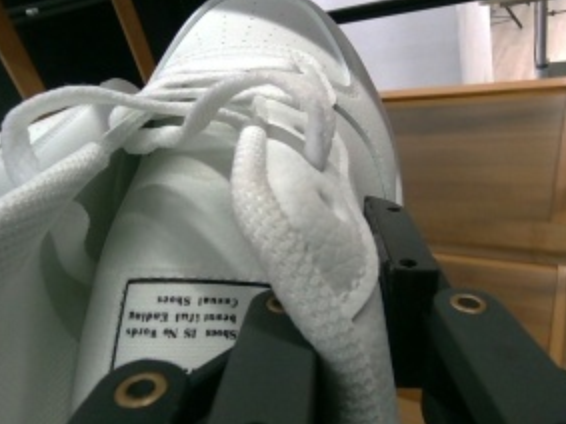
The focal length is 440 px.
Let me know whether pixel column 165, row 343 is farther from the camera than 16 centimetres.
no
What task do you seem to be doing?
Handling a white shoe, perhaps its laces
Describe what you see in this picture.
A white lace-up shoe with a printed label on its tongue is seen up close between black gripper parts, with wooden surfaces in the background.
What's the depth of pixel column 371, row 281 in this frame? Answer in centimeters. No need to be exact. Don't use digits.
eight centimetres
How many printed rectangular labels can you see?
One
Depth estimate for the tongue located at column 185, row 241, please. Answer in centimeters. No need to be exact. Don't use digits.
ten centimetres
